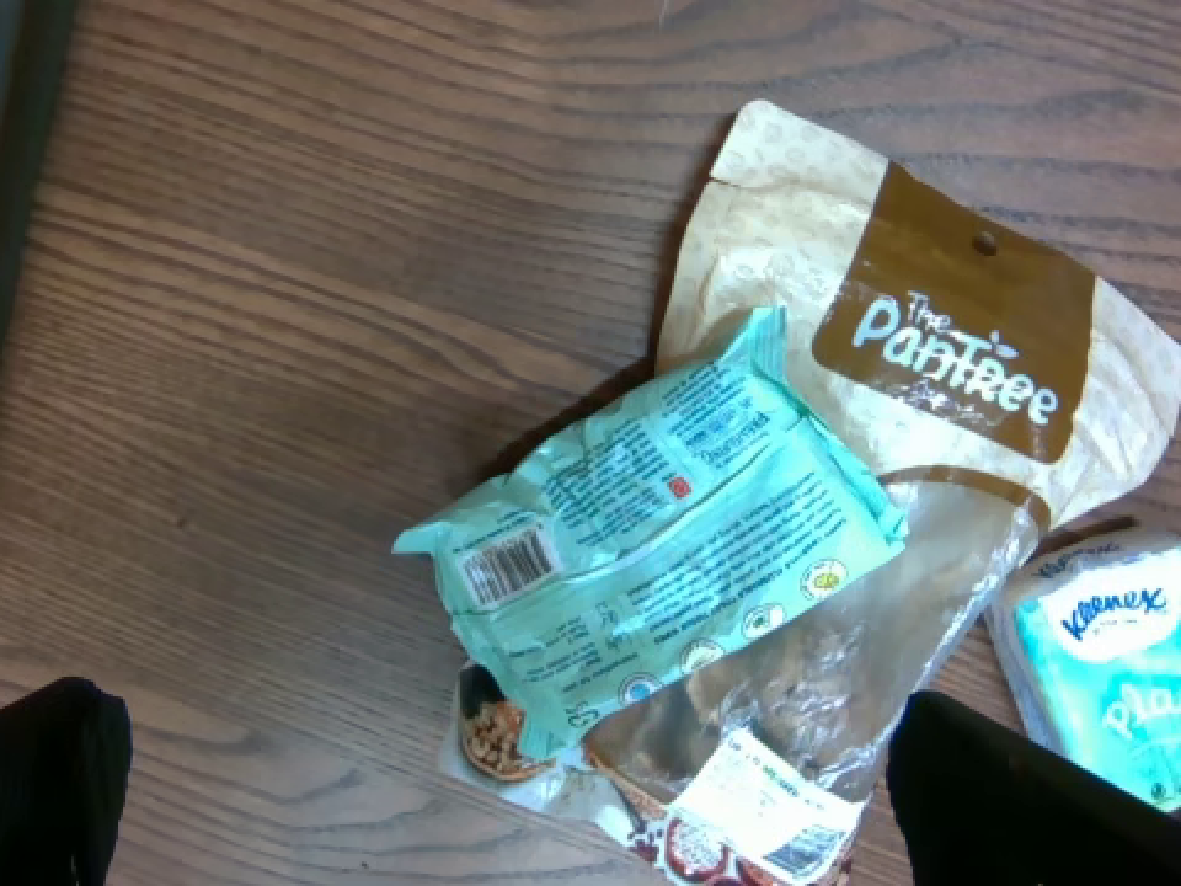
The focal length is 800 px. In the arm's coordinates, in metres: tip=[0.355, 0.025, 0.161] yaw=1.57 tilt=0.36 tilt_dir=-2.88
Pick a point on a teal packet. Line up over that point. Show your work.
Teal packet: at (690, 515)
Going straight down, the gripper lands at: (540, 513)
Error right in the image ≈ 0.040 m
Error up in the image ≈ 0.002 m
Image right, in the arm's axes = (cos(yaw), sin(yaw)) = (cos(1.57), sin(1.57)) = (0.001, 1.000)
Image up, in the arm's axes = (-sin(yaw), cos(yaw)) = (-1.000, 0.001)
Move = error right · image right + error up · image up = 0.040 · (0.001, 1.000) + 0.002 · (-1.000, 0.001) = (-0.002, 0.040) m
Target = tip + move = (0.355, 0.025) + (-0.002, 0.040) = (0.353, 0.065) m
Length of the move = √((-0.002)² + 0.040²) = 0.040 m
Lined up already (within 0.02 m)? 0.040 ≥ 0.02, so no
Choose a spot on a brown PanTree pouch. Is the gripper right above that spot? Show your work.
Brown PanTree pouch: at (985, 370)
Going straight down, the gripper lands at: (540, 513)
Error right in the image ≈ 0.115 m
Error up in the image ≈ 0.042 m
Image right, in the arm's axes = (cos(yaw), sin(yaw)) = (cos(1.57), sin(1.57)) = (0.001, 1.000)
Image up, in the arm's axes = (-sin(yaw), cos(yaw)) = (-1.000, 0.001)
Move = error right · image right + error up · image up = 0.115 · (0.001, 1.000) + 0.042 · (-1.000, 0.001) = (-0.042, 0.115) m
Target = tip + move = (0.355, 0.025) + (-0.042, 0.115) = (0.313, 0.140) m
Length of the move = √((-0.042)² + 0.115²) = 0.122 m
Lined up (within 0.02 m)? 0.122 ≥ 0.02, so no
